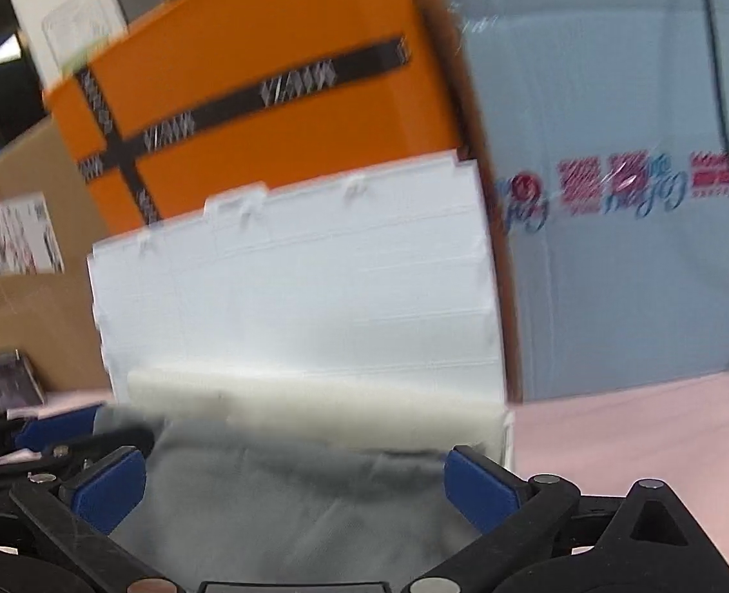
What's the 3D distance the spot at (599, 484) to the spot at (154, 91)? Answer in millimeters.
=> 321
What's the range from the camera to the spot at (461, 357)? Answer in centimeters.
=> 18.5
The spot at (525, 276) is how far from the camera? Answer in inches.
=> 10.5
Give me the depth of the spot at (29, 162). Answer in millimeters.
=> 342
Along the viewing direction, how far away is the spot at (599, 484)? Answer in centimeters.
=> 23.8
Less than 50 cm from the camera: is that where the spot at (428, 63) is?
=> yes
